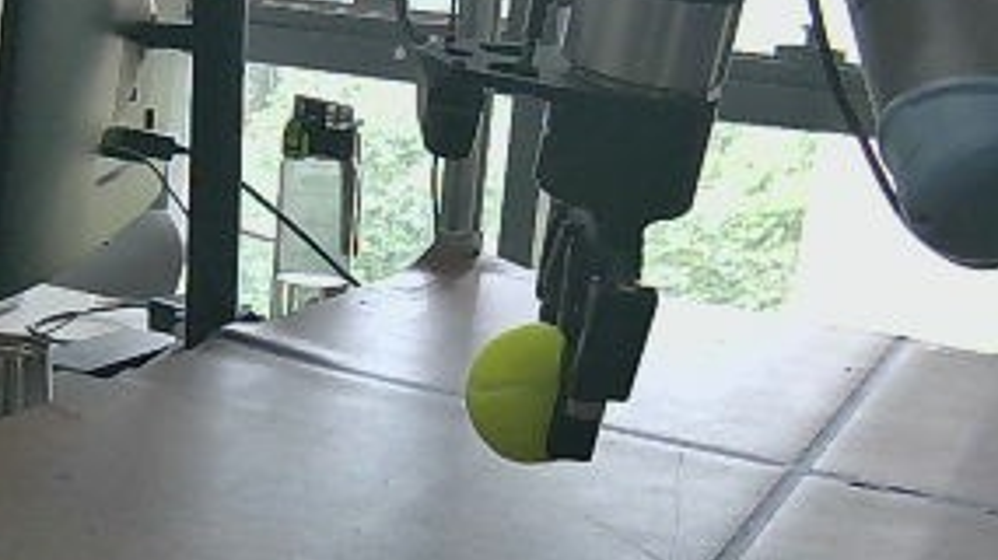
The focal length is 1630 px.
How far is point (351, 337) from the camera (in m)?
1.154
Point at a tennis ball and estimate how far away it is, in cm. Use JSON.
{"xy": [516, 369], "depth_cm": 69.4}
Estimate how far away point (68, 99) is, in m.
1.082
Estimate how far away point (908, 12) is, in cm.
63.4
